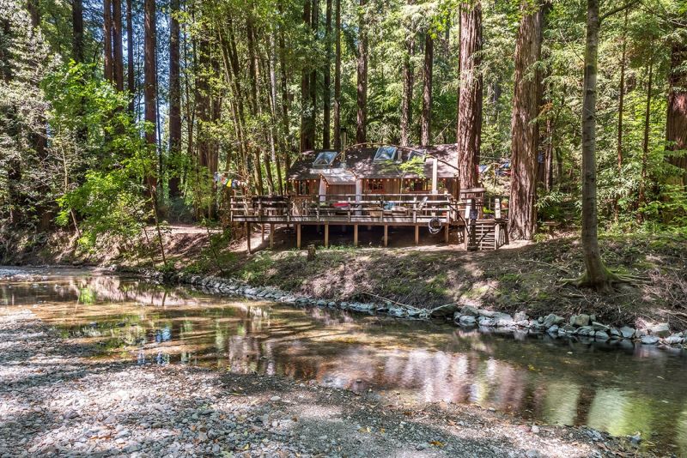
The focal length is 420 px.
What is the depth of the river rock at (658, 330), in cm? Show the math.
Opposite edges: (647, 331), (669, 329)
Actual size ≈ 39.7 cm
Size in pixels = √((669 - 647)² + (331 - 329)²) = 22 px
Distance = focal length · actual size / size in pixels = 420 · 39.7 / 22 = 757.9 cm
